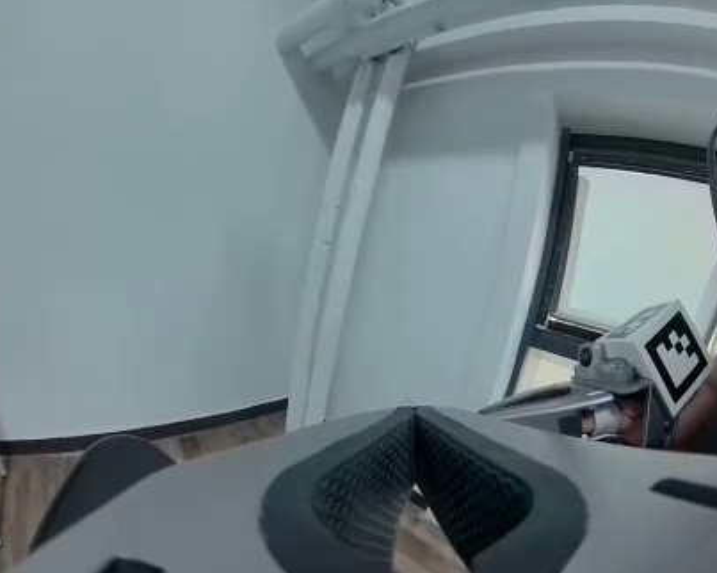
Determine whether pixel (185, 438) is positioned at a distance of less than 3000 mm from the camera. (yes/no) yes
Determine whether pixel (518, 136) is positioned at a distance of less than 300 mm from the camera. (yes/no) no
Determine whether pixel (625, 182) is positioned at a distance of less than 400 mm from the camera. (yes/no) no
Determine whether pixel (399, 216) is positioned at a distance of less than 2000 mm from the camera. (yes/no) yes
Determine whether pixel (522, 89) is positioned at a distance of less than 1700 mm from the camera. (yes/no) yes
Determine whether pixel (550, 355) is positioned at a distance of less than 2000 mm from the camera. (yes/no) yes
